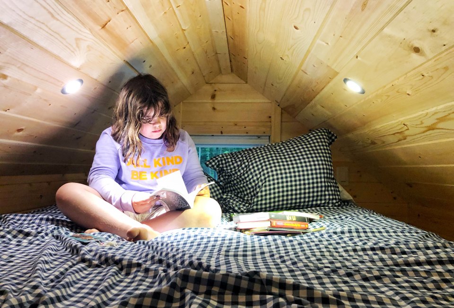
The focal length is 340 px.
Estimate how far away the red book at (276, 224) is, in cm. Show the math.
Edges: (236, 224), (308, 224)
Actual span ≈ 27.2 cm
Span in the image = 308 - 236 = 72 px
Distance from the camera = focal length × actual span / span in the image = 340 × 27.2 / 72 = 128.4 cm
